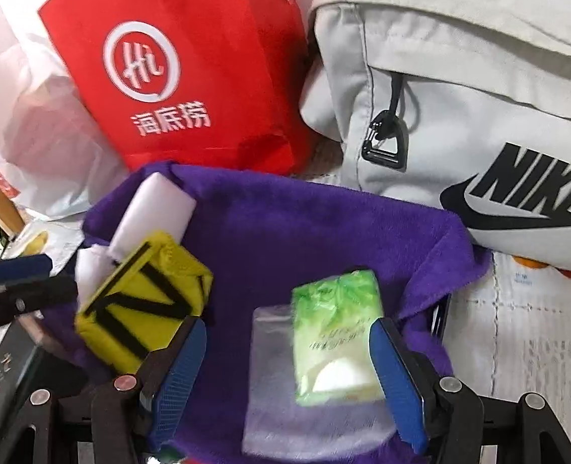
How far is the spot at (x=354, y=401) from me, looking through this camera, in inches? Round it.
6
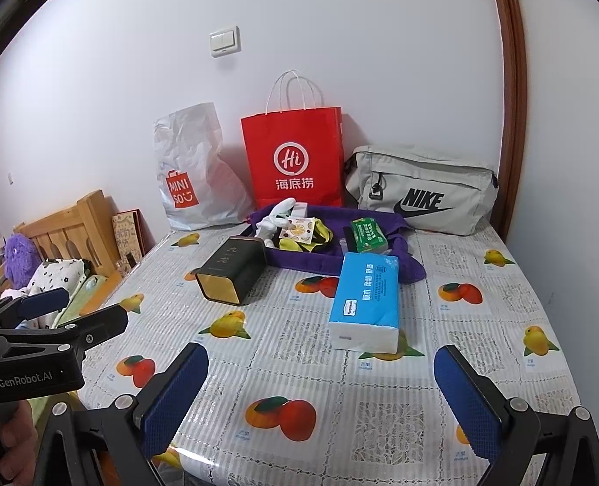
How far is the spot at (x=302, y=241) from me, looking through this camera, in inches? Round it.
21
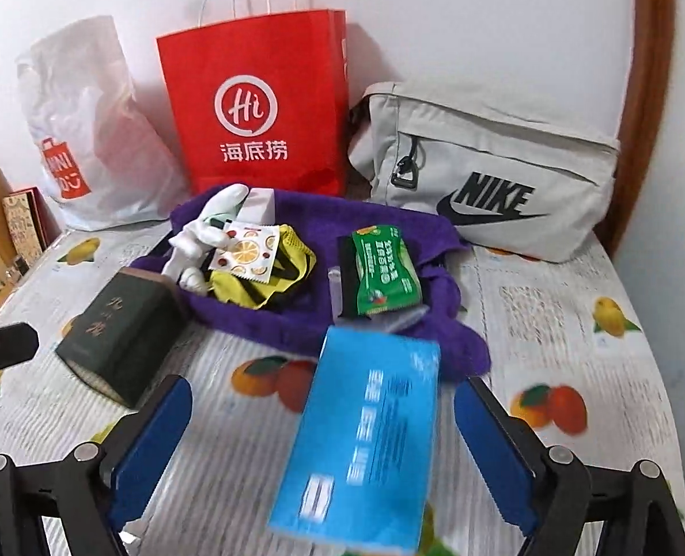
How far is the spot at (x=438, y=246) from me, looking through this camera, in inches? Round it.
15
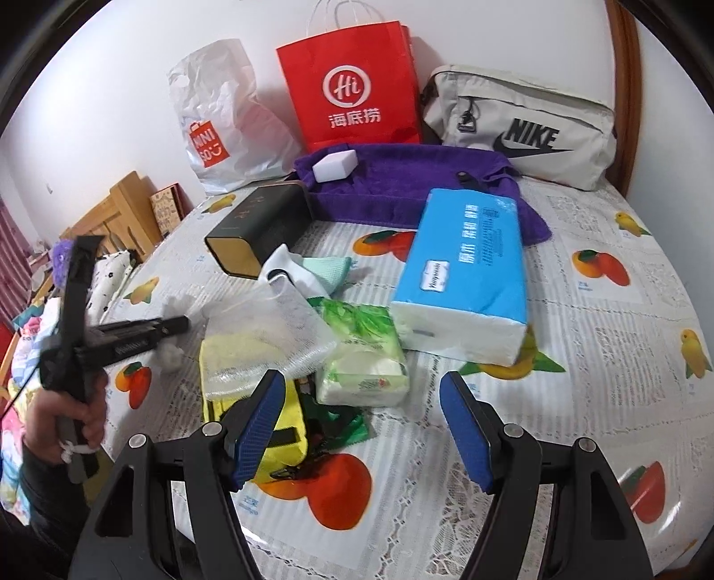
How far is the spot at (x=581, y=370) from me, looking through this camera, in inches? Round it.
6
